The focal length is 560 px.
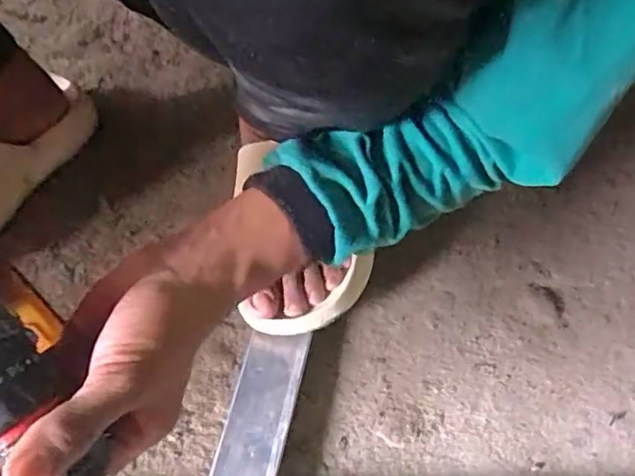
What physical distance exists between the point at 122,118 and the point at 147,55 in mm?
102

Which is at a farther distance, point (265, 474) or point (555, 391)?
point (555, 391)

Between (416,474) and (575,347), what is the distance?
0.186 metres

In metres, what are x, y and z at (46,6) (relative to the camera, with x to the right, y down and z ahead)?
(-0.309, -0.258, 0.738)

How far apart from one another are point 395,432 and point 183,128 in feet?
1.251

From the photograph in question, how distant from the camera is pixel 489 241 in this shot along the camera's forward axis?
21.75 inches

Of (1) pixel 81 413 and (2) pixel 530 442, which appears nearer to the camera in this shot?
(1) pixel 81 413

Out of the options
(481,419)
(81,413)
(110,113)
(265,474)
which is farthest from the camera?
(110,113)

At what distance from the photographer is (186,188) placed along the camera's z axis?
22.90 inches

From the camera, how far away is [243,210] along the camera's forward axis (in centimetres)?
30.9

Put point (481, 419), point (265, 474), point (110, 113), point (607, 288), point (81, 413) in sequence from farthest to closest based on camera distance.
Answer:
point (110, 113)
point (607, 288)
point (481, 419)
point (265, 474)
point (81, 413)

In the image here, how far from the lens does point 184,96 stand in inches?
25.68

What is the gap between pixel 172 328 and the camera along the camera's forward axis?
0.880ft

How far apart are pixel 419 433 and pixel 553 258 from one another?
0.232 meters

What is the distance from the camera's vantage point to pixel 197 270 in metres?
0.283

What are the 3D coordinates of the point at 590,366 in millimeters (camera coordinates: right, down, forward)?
(238, 112, 462)

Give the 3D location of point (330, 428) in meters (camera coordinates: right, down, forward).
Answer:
(0.011, 0.154, 0.434)

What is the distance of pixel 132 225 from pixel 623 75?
43.5 centimetres

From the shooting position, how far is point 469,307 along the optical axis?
1.666ft

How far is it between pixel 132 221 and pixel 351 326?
9.12 inches

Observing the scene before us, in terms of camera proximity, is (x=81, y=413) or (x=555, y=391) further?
(x=555, y=391)

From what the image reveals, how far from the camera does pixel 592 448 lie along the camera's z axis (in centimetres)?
41.9

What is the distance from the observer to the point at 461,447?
423 mm
